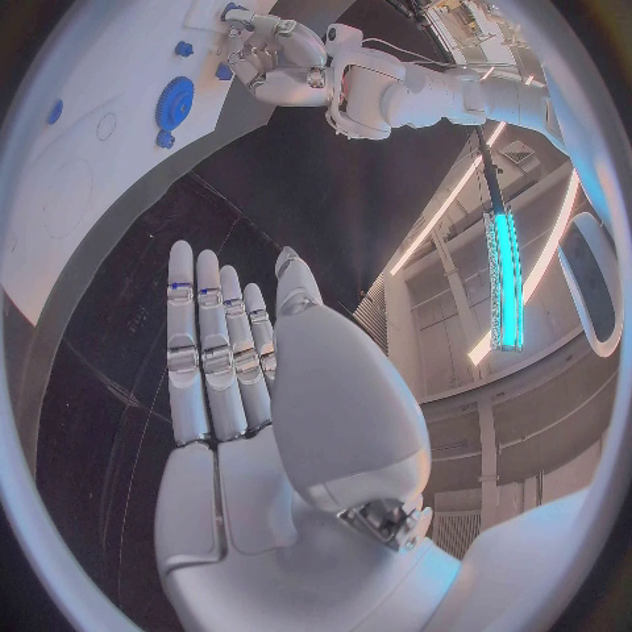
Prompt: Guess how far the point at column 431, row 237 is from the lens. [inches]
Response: 90.4 in

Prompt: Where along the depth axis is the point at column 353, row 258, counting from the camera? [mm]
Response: 1157 mm

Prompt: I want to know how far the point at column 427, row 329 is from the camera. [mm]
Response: 2268 mm

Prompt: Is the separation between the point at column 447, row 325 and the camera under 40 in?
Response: no

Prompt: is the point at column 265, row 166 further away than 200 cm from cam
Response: no

